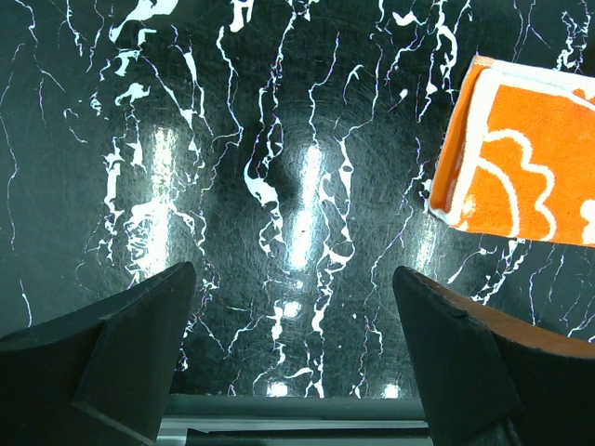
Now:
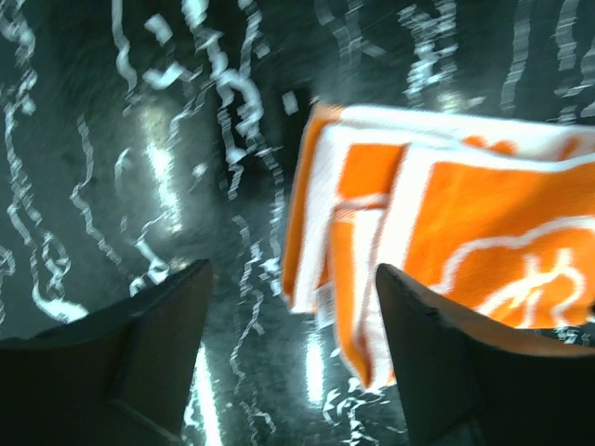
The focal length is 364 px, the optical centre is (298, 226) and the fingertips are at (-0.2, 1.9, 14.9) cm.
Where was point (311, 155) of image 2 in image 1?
[472, 91]
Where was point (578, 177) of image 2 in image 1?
out of view
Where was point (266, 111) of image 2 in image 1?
[458, 61]
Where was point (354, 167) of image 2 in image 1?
[501, 103]
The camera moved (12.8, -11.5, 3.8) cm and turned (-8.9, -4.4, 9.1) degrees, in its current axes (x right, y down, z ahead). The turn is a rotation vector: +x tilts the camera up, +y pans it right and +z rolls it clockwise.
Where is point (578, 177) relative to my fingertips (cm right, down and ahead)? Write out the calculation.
Same point in image 1: out of view, so can't triangulate
Estimated depth: about 19.9 cm
Right of the camera: about 15.5 cm
Down from the camera: about -2.7 cm
Offset = (right, down, depth) - fingertips = (15.5, -2.7, 19.9) - (-0.2, 1.9, 14.9) = (15.7, -4.6, 5.0) cm
Would closing now pinch that exact spot? no
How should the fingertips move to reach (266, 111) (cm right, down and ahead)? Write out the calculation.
Same point in image 1: (458, 61)
Lens distortion: small
Without the rotation = (458, 61) rotated by (8.9, 4.4, -9.1) degrees = (473, -51)
Parallax in x = 473 - 266 = 207 px
Pixels from centre = 473 - 298 = 175 px
Depth = (focal length * move right - pixels from centre * move ahead) / parallax = (364 * 12.8 - 175 * 3.8) / 207 = (4659.2 - 665) / 207 = 3994.2 / 207 = 19.3 cm
Right of the camera = (x - centre x) * depth / focal length = (266 - 298) * 19.3 / 364 = -1.7 cm
Down from the camera = (y - centre y) * depth / focal length = (111 - 226) * 19.3 / 364 = -6.1 cm
Offset = (right, down, depth) - fingertips = (-1.7, -6.1, 19.3) - (-0.2, 1.9, 14.9) = (-1.5, -8.0, 4.4) cm
Would closing now pinch that exact spot? no
